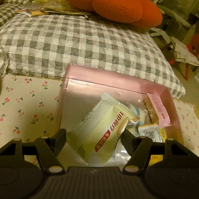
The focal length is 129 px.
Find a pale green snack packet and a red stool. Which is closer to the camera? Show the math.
Pale green snack packet: at (99, 133), depth ~ 14.0 cm
Red stool: at (197, 46), depth ~ 91.2 cm
Comparison: 14.0 < 91.2
Closer to the camera: pale green snack packet
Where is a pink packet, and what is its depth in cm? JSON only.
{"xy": [160, 110], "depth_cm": 25.8}
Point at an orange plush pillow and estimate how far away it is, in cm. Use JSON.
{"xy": [112, 2], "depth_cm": 25.3}
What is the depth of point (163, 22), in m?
1.34
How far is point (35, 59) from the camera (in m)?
0.24
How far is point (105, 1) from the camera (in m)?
0.25
